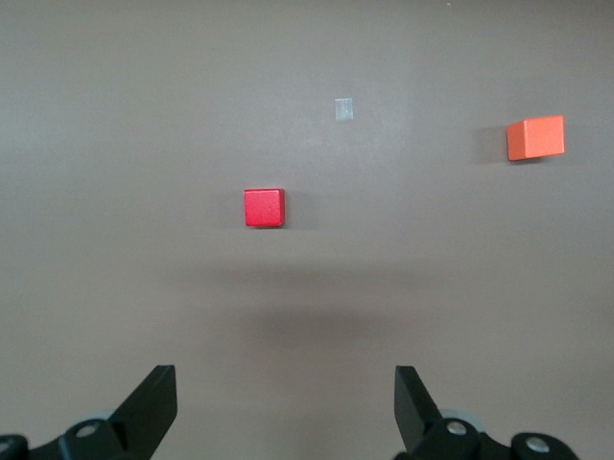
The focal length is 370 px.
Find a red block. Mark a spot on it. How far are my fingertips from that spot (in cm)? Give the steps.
Where the fingertips would meet: pixel (286, 374), depth: about 16.4 cm
Red block: pixel (264, 207), depth: about 50.8 cm
Forward = object depth - fingertip depth = 50.8 - 16.4 = 34.4 cm
Right of the fingertips: about -5.2 cm
Down from the fingertips: about -9.9 cm
Distance = sqrt(forward^2 + right^2 + down^2) = sqrt(34.4^2 + (-5.2)^2 + (-9.9)^2) = 36.2 cm
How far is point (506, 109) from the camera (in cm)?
51.3
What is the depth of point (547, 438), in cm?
9.7
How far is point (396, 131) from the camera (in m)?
0.522
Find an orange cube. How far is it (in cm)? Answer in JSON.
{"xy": [536, 137], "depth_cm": 47.3}
